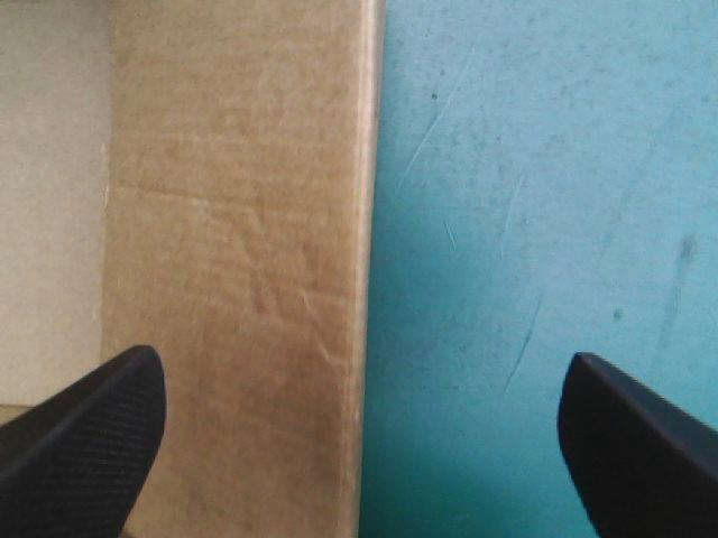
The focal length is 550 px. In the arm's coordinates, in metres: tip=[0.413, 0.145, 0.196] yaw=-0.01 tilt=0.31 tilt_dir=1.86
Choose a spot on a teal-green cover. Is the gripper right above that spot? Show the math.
Teal-green cover: pixel (516, 224)
Going straight down, the gripper lands at: (363, 386)
Gap right in the picture: about 0.054 m
Gap up in the picture: about 0.033 m
Picture right, in the arm's axes = (cos(yaw), sin(yaw)) = (cos(-0.01), sin(-0.01)) = (1.000, -0.010)
Picture up, in the arm's axes = (-sin(yaw), cos(yaw)) = (0.010, 1.000)
Move = gap right * picture right + gap up * picture up = 0.054 * (1.000, -0.010) + 0.033 * (0.010, 1.000) = (0.054, 0.032) m
Goal = tip + move = (0.413, 0.145) + (0.054, 0.032) = (0.467, 0.177) m
Length of the move = sqrt(0.054^2 + 0.032^2) = 0.063 m
Lined up (within 0.02 m)? 0.063 >= 0.02, so no
